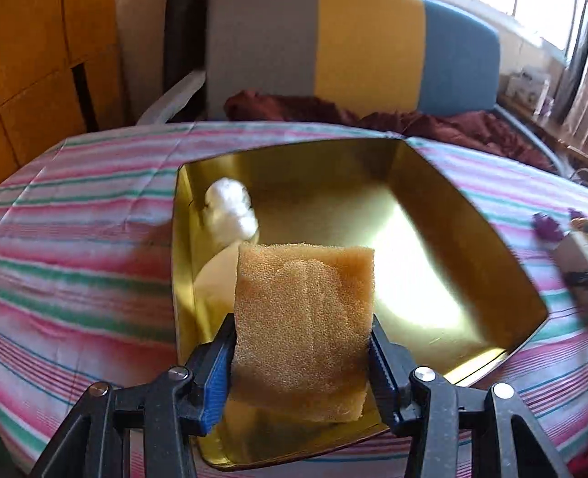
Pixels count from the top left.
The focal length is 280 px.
How far from the camera would you say the surface at 311,326 is (cm)? Spell it out.
=> ten centimetres
In terms of depth, which comes first from the camera: the surface at 149,297 or the surface at 189,310?
=> the surface at 189,310
Tell me the distance from the camera to the surface at 135,197. Give it in cm. Spell it out.
=> thirty-one centimetres
